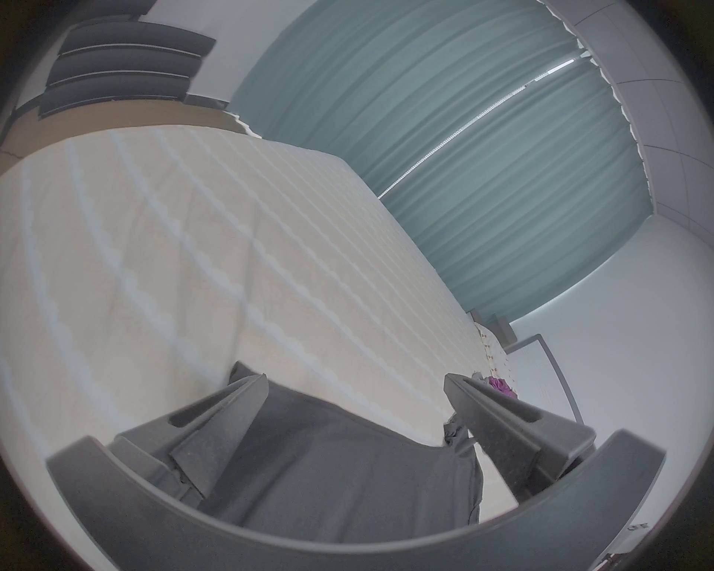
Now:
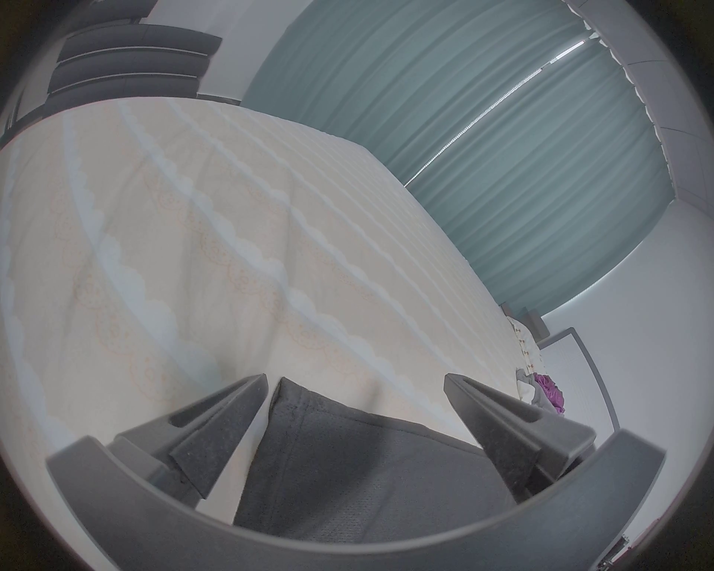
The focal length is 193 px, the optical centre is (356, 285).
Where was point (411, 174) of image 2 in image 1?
[387, 184]
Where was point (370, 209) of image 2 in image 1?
[329, 230]
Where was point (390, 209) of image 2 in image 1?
[352, 226]
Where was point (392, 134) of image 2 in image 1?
[373, 145]
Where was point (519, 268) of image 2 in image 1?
[489, 277]
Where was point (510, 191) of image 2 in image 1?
[482, 204]
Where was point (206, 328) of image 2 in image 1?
[194, 329]
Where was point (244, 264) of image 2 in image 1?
[217, 288]
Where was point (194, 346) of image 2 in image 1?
[187, 339]
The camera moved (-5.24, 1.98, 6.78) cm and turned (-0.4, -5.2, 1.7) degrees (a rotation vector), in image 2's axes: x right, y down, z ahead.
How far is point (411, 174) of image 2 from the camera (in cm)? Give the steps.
In image 1: (387, 184)
Lens distortion: too large to triangulate
Depth by eye ≈ 116.8 cm
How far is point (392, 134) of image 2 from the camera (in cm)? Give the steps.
In image 1: (373, 145)
Lens distortion: too large to triangulate
Depth by eye ≈ 108.1 cm
